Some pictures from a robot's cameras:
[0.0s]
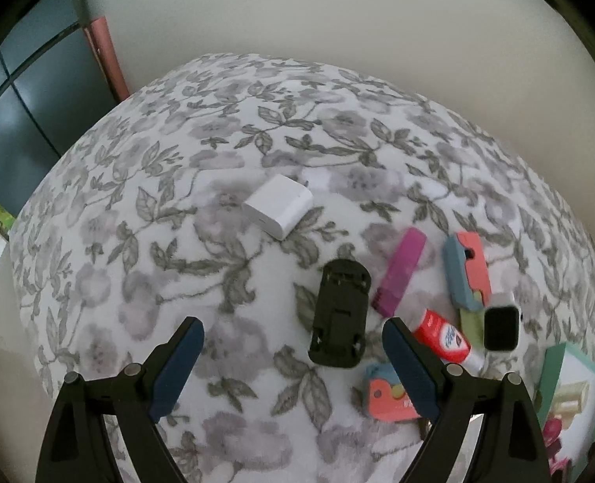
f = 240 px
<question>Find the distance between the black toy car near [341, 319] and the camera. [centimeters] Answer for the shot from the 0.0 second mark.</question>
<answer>~14.2 cm</answer>
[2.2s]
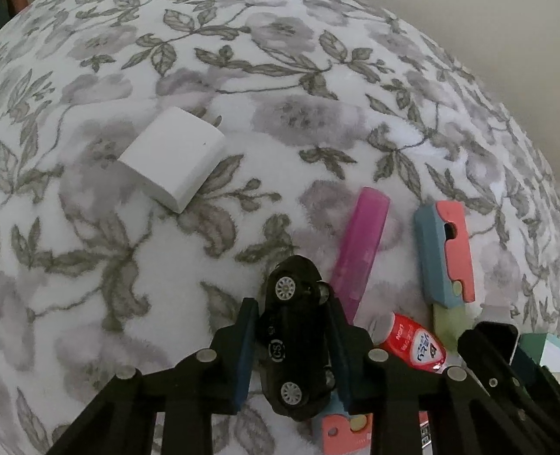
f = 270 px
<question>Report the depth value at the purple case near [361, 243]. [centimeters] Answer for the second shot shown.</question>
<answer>~14.0 cm</answer>
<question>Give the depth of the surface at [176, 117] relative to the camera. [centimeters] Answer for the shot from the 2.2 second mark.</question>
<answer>~12.1 cm</answer>
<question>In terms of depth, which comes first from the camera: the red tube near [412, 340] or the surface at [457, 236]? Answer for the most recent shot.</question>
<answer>the red tube near [412, 340]</answer>
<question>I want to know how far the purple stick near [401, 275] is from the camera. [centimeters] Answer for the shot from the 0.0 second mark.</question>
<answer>~17.1 cm</answer>
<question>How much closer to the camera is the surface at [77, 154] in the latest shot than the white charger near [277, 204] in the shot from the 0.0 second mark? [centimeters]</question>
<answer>5.6 cm</answer>
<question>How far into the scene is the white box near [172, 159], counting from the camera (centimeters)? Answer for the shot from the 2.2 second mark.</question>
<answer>~11.4 cm</answer>
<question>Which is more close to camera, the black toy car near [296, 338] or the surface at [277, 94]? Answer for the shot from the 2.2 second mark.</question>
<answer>the black toy car near [296, 338]</answer>
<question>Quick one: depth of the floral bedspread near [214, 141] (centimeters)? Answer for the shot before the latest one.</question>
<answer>~26.6 cm</answer>
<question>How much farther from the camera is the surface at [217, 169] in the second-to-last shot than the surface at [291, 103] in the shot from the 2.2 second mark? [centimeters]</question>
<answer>7.6 cm</answer>
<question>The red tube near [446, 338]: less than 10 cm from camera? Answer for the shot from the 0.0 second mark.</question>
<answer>no</answer>
